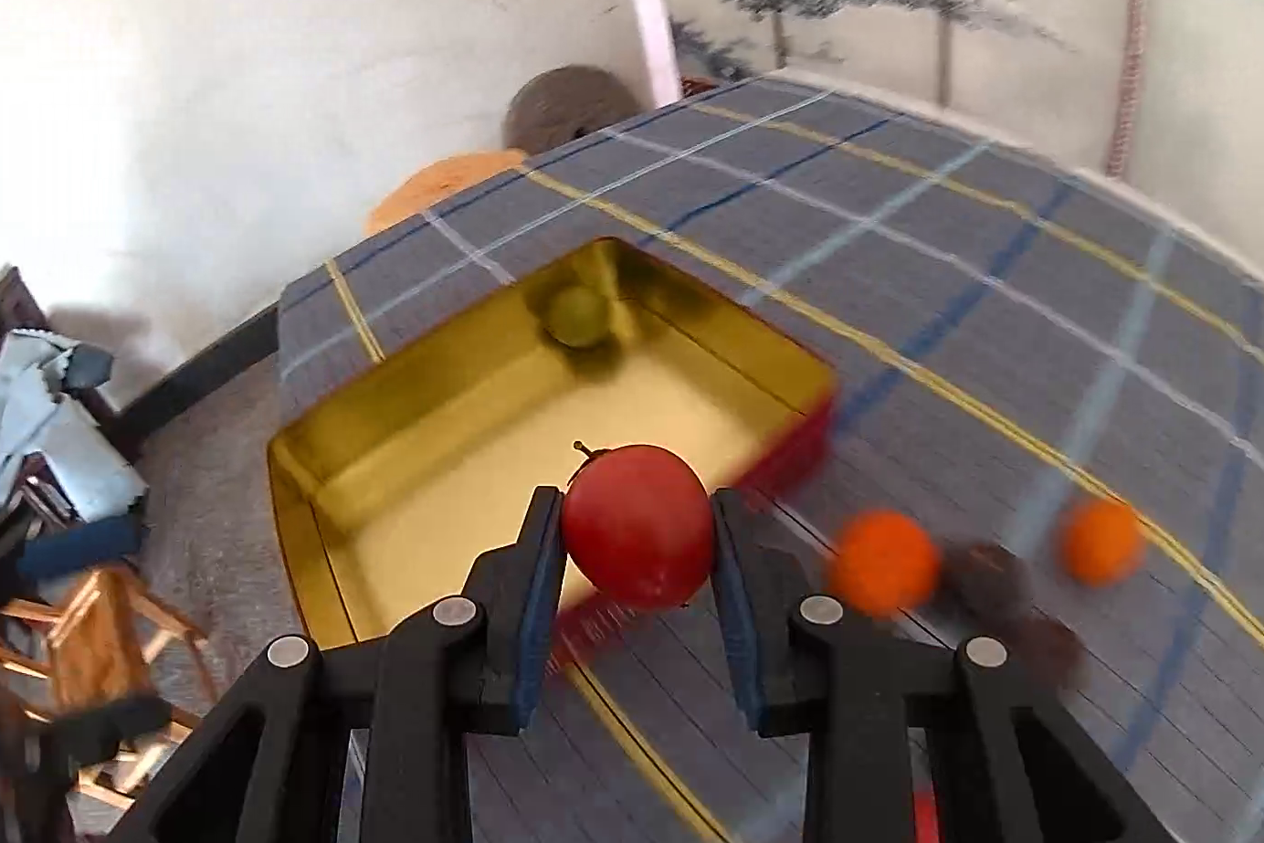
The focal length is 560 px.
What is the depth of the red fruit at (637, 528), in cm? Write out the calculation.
True span ≈ 2.8 cm
Edge pixels: (563, 528), (713, 528)
Apparent span = 713 - 563 = 150 px
Distance from the camera = focal length * true span / apparent span = 560 * 2.8 / 150 = 10.5 cm
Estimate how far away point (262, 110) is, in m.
1.208
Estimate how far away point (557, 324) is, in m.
0.320
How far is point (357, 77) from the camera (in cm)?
131.3
